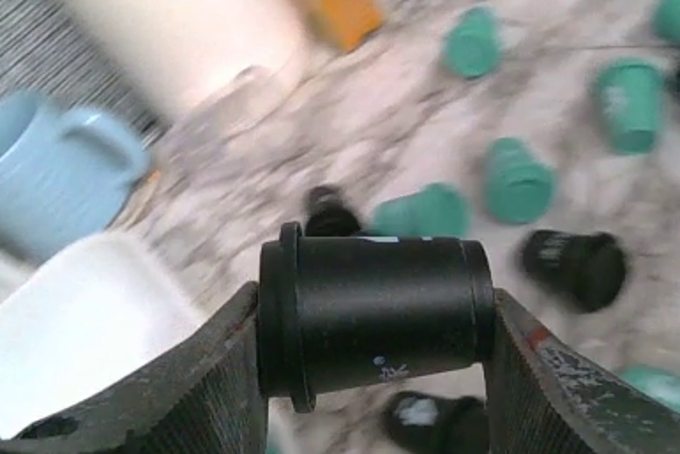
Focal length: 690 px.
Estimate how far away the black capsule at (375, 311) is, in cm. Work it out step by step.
True size ≈ 2.9 cm
Edge pixels: (372, 384), (380, 238)
Apparent size = √((380 − 372)² + (384 − 238)²) = 146 px
Distance from the camera = focal length × true size ÷ apparent size = 690 × 2.9 ÷ 146 = 13.7 cm
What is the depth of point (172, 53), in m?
0.454
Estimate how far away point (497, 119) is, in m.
0.415
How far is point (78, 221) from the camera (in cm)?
46.9
